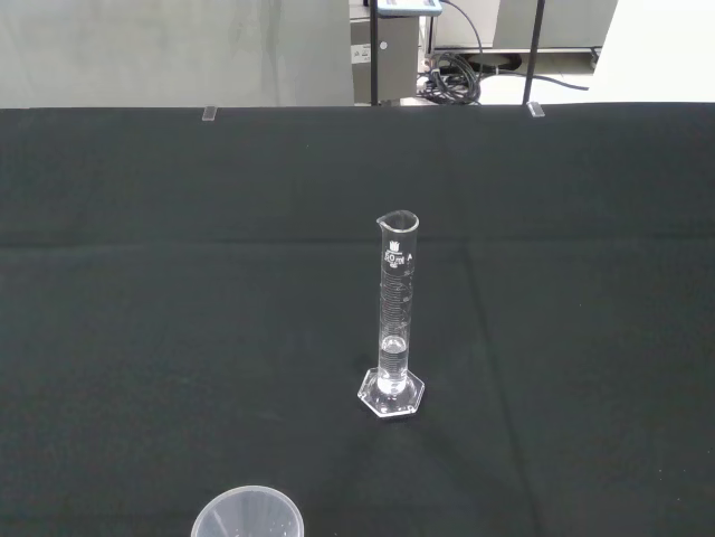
Along the camera's viewing axis, the surface at (82, 91) is 153.0 centimetres out.
From the viewpoint of this photo, the funnel at pixel (247, 512) is 46.1 centimetres away.
Of the pair the surface at (473, 412) and the surface at (495, 31), the one farther out is the surface at (495, 31).
In camera coordinates, the graduated cylinder at pixel (393, 337) has a depth of 57.6 centimetres.
